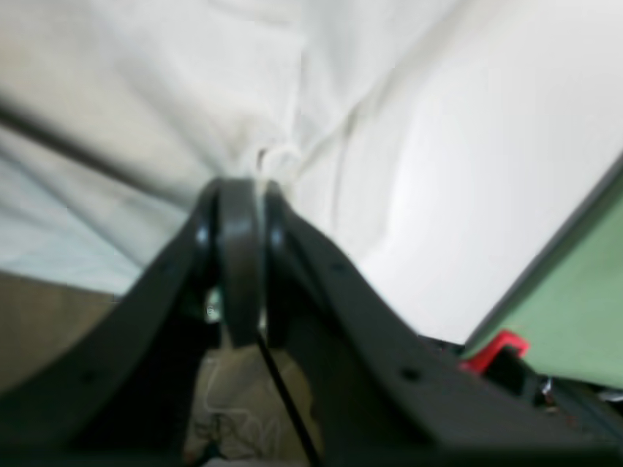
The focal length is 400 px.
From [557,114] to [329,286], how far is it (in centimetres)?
17.5

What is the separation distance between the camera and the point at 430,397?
2.20 inches

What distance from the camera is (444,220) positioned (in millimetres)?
203

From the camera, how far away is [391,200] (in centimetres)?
18.5

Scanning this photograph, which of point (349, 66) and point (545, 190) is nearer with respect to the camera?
point (349, 66)

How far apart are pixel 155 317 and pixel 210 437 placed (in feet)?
3.670

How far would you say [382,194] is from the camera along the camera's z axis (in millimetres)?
182

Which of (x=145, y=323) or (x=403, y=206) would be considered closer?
(x=145, y=323)

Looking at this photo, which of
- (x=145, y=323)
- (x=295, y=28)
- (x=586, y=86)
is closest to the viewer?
(x=145, y=323)

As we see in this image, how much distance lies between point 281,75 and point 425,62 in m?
0.058

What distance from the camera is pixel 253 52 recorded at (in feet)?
0.464

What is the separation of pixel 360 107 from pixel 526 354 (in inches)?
7.76

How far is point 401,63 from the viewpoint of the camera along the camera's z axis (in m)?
0.160

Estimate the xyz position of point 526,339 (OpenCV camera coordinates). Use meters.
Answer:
(0.127, 0.064, 0.259)

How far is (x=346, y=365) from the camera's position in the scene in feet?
0.223

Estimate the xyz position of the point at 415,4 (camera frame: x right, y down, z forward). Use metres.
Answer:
(0.037, -0.083, 0.152)

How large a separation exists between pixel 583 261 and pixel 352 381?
232 mm

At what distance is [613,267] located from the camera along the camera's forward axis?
263mm

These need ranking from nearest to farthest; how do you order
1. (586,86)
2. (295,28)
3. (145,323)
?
(145,323)
(295,28)
(586,86)

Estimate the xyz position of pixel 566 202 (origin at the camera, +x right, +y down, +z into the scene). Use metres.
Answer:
(0.131, -0.016, 0.229)

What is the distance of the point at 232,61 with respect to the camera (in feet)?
0.452
